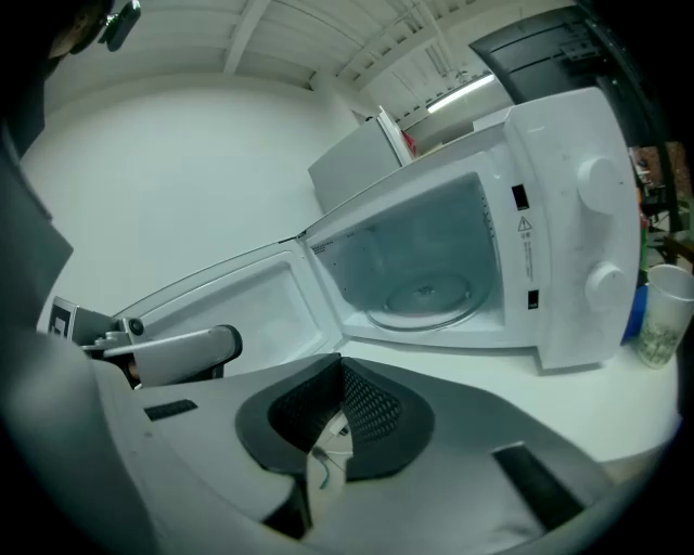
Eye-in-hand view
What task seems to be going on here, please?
Apparently using the open microwave

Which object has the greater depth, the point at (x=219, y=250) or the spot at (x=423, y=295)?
the point at (x=219, y=250)

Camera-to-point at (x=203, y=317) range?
193mm

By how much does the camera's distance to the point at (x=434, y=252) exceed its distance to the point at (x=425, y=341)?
157mm

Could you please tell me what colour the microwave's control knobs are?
White

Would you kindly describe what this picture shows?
A wide-angle view from a gripper shows a white microwave with its door open on a white surface, with a patterned cup off to the right.

